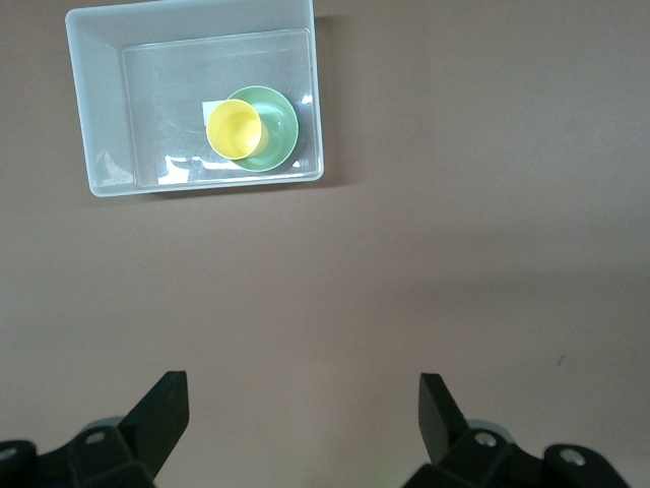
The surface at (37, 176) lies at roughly 0.63 m from the camera.
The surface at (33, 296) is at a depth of 0.66 m.
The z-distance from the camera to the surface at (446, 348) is 0.63 m.
